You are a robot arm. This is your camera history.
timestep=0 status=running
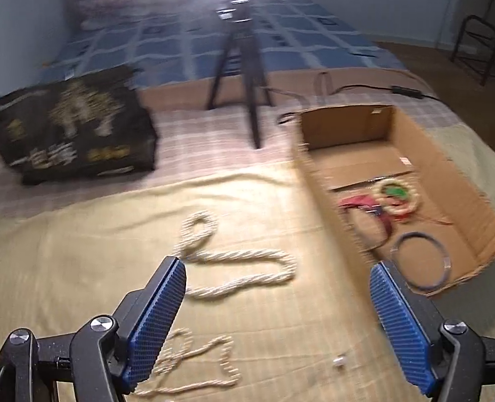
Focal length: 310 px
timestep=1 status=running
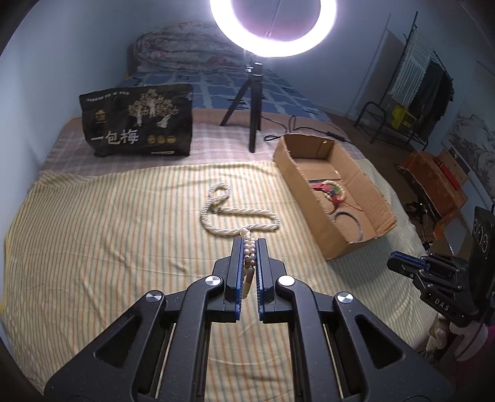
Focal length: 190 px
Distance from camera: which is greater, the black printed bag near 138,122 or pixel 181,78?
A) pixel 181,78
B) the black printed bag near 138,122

A

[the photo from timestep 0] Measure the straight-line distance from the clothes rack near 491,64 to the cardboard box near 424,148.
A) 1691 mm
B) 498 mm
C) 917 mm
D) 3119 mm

A

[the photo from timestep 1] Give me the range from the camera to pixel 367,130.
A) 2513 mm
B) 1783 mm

B

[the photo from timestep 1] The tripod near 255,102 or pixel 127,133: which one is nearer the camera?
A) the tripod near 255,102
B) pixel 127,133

B

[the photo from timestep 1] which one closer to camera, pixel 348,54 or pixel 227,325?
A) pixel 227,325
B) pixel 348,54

A

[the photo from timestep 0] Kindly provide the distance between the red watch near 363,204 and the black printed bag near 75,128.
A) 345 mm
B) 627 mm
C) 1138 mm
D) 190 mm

A

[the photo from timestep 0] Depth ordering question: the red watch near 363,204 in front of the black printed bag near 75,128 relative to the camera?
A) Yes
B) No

A

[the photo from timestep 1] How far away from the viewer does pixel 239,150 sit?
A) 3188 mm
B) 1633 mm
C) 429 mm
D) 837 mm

C

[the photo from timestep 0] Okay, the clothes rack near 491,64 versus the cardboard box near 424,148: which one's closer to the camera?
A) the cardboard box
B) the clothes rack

A

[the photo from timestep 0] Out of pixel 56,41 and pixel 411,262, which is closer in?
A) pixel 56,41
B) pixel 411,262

B

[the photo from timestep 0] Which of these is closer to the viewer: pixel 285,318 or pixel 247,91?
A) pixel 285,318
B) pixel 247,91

A

